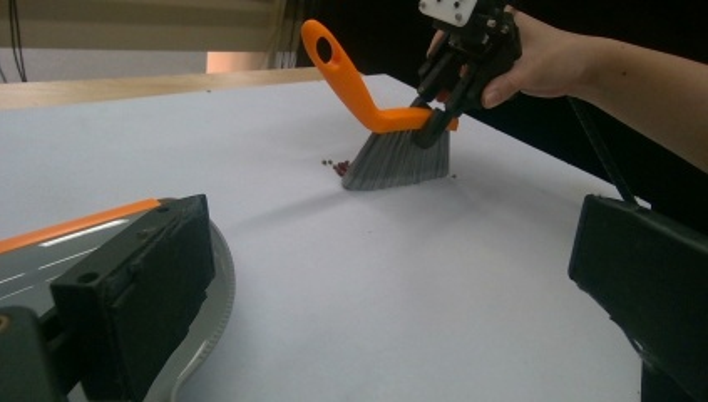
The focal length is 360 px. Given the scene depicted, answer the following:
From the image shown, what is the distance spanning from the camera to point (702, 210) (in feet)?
2.42

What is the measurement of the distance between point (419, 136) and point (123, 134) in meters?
0.27

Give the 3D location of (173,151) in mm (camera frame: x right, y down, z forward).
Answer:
(-161, -44, 322)

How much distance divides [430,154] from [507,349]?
0.21 metres

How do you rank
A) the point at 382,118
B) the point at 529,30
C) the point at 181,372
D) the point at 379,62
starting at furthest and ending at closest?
the point at 379,62, the point at 529,30, the point at 382,118, the point at 181,372

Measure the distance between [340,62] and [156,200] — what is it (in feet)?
0.55

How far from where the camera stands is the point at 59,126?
30.9cm

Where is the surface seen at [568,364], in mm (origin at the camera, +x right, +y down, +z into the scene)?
(144, 110, 243)

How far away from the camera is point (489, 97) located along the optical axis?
0.32 metres

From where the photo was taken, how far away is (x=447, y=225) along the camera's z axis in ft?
1.12

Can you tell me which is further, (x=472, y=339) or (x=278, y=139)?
(x=278, y=139)

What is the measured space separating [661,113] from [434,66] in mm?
221

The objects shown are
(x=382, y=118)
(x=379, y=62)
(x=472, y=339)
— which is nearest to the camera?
(x=472, y=339)

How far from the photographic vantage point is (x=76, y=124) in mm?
317

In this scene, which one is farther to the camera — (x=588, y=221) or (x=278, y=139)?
(x=278, y=139)

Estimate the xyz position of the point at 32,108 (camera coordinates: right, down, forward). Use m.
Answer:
(-0.287, -0.083, 0.321)

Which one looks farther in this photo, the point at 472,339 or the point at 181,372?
the point at 472,339

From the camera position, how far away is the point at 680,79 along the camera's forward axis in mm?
333

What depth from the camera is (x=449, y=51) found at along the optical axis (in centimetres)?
35.2

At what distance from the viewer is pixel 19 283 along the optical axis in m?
0.18

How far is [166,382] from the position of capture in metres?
0.15

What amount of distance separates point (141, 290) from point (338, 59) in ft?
0.80

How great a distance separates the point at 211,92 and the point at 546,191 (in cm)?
44.5
